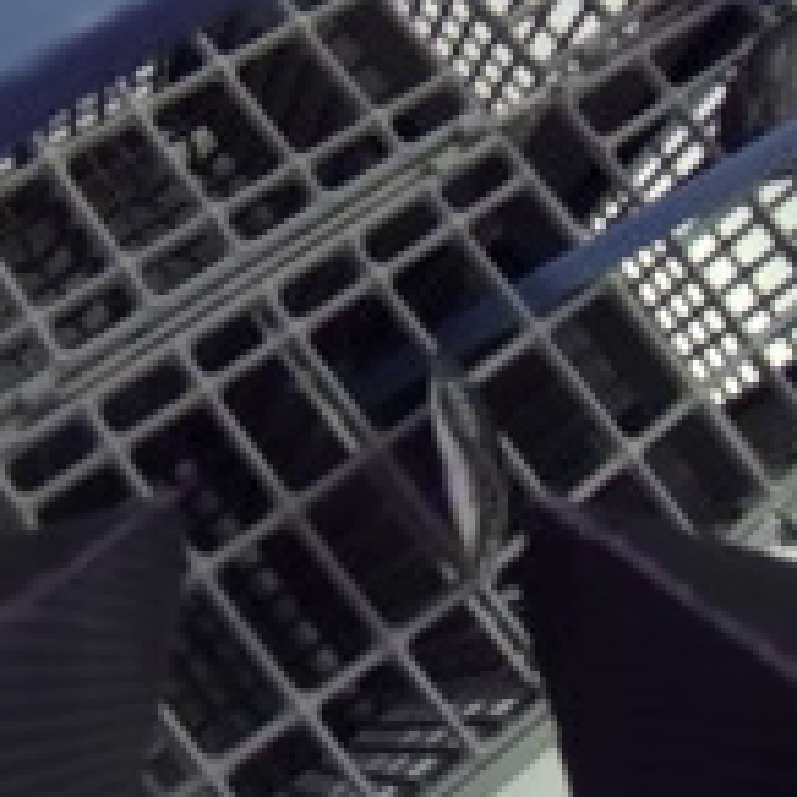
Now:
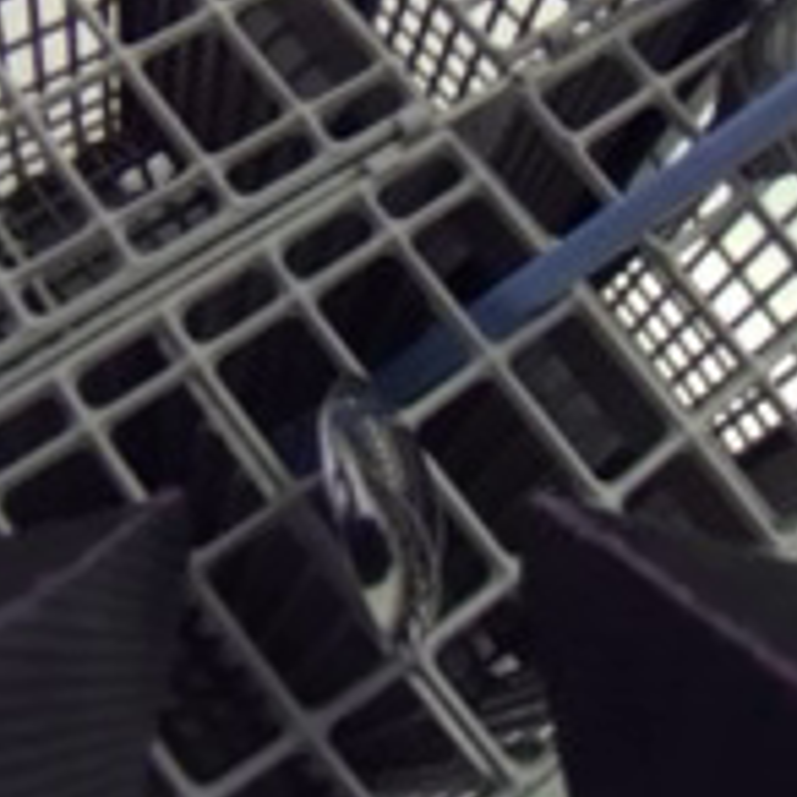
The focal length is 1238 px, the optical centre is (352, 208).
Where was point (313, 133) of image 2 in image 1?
[386, 136]
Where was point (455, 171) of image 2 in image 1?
[505, 170]
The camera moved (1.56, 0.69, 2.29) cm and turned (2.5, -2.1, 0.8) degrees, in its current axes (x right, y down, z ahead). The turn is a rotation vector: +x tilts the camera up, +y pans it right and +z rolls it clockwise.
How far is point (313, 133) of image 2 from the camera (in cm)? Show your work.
In image 1: (386, 136)
Lens distortion: small
With the camera's turn undone = (386, 136) rotated by (-2.5, 2.1, -0.8) degrees = (431, 189)
Disparity in x = 431 - 313 = 118 px
Pixels from centre = 431 - 352 = 79 px
Depth = (focal length × move right - pixels from centre × move ahead) / disparity = (1238 × 1.56 - 79 × 2.29) / 118 = (1931.28 - 180.91) / 118 = 1750.37 / 118 = 14.8 cm
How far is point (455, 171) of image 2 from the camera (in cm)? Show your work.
In image 1: (505, 170)
Lens distortion: small
With the camera's turn undone = (505, 170) rotated by (-2.5, 2.1, -0.8) degrees = (551, 222)
Disparity in x = 551 - 455 = 96 px
Pixels from centre = 551 - 352 = 199 px
Depth = (focal length × move right - pixels from centre × move ahead) / disparity = (1238 × 1.56 - 199 × 2.29) / 96 = (1931.28 - 455.71) / 96 = 1475.57 / 96 = 15.4 cm
